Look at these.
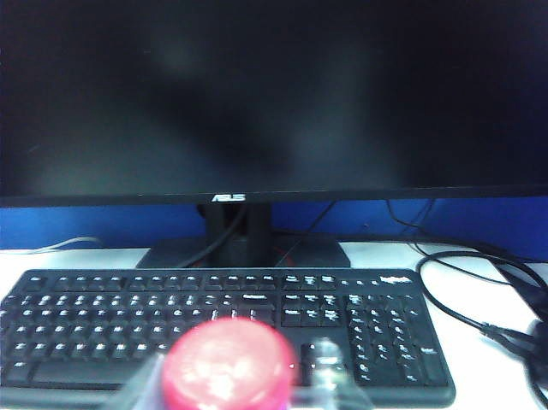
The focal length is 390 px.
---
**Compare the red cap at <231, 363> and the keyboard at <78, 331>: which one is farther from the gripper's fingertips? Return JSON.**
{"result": "keyboard"}

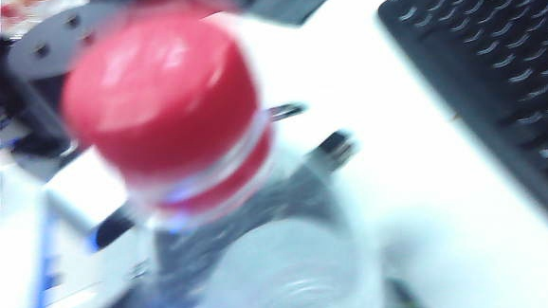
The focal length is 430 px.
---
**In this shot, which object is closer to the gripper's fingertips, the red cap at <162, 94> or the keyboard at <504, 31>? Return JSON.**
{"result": "red cap"}

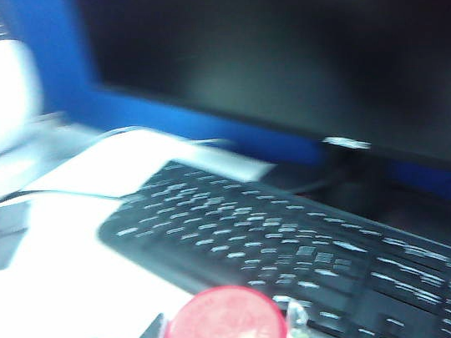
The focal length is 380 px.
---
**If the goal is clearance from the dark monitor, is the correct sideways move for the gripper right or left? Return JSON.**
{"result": "left"}

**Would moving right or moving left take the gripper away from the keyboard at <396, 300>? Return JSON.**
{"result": "left"}

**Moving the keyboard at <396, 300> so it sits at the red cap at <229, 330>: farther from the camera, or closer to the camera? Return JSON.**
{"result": "closer"}

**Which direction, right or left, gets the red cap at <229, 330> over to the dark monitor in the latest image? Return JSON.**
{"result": "right"}

